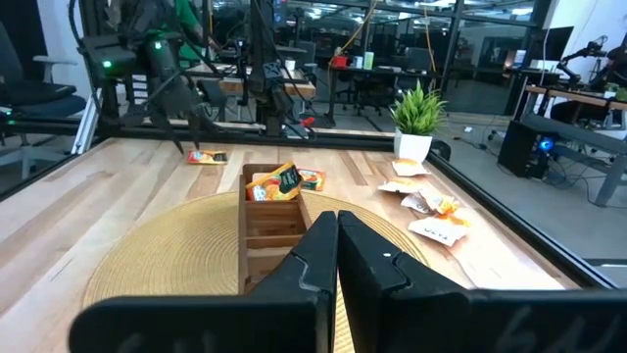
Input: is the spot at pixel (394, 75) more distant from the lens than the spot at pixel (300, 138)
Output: yep
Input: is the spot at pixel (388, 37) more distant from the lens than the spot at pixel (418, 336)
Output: yep
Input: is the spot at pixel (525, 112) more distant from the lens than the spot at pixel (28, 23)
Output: yep
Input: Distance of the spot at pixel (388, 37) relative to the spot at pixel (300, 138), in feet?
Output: approx. 11.5 feet
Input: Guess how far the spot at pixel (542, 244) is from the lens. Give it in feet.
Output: approx. 1.3 feet
